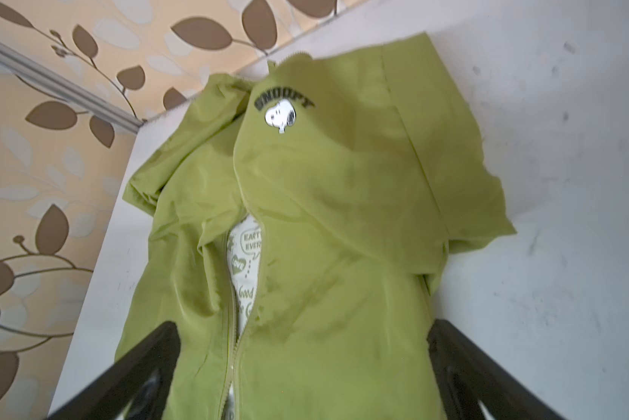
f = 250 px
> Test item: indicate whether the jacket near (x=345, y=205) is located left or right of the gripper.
right
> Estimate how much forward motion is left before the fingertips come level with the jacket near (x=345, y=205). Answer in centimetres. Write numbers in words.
fourteen centimetres
